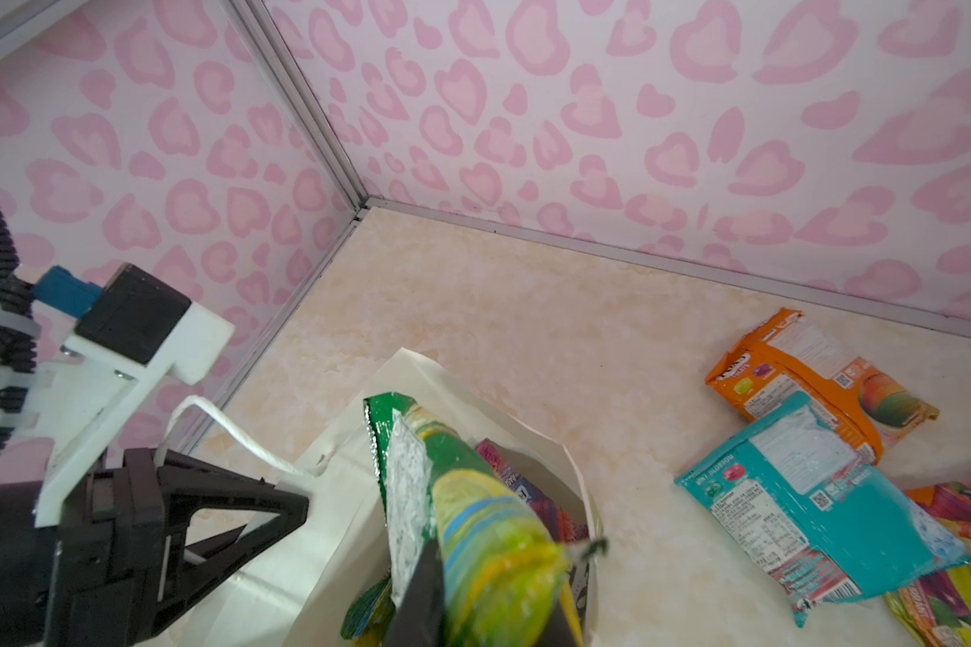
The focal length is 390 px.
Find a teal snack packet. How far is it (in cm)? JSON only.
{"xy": [822, 522], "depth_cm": 32.3}
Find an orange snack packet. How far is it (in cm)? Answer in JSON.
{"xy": [787, 358], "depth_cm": 39.3}
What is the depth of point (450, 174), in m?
0.623
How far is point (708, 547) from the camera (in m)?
0.364
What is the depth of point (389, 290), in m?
0.618
